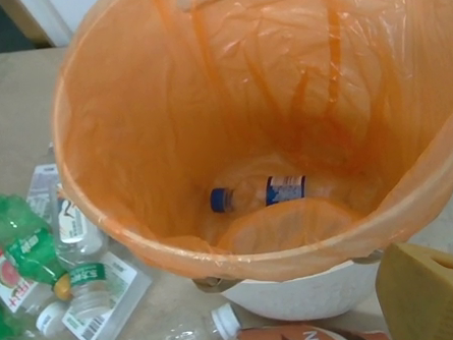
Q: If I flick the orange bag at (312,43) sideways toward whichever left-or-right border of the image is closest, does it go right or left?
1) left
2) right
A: 2) right
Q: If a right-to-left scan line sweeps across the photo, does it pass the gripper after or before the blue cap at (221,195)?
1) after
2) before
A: 1) after
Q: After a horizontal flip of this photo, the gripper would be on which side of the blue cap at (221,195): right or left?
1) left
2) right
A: 2) right
